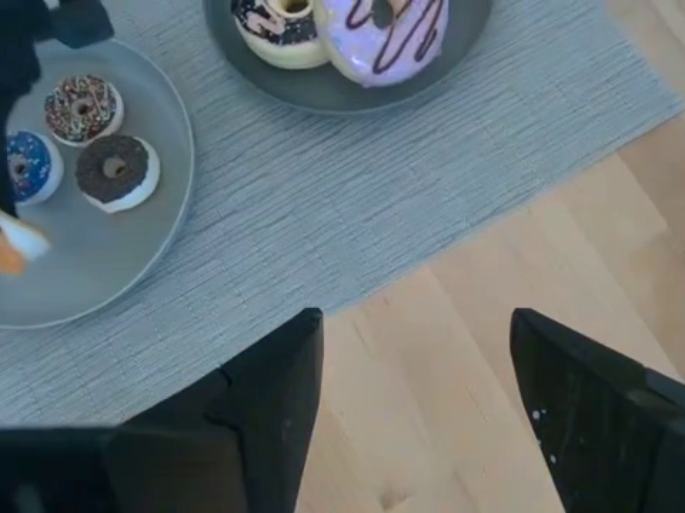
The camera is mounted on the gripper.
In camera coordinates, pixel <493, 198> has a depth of 285 millimeters.
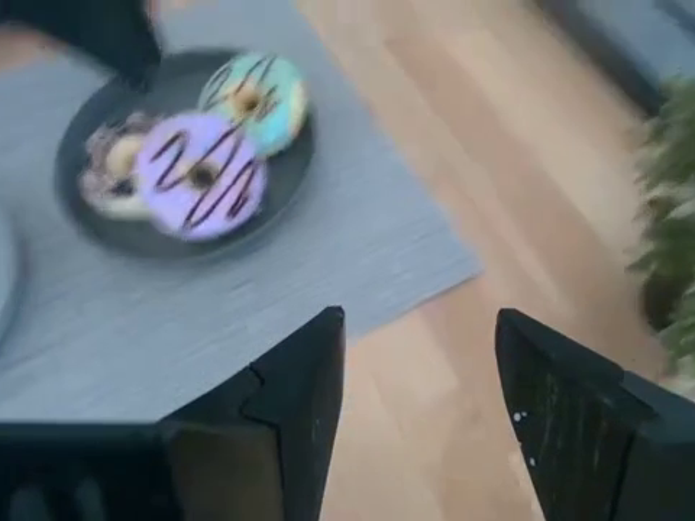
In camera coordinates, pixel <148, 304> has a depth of 331 millimeters.
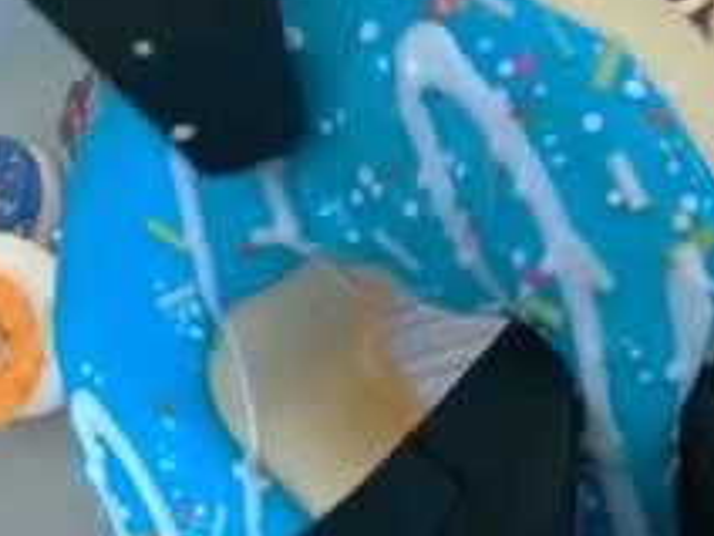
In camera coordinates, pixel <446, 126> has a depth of 86 millimeters.
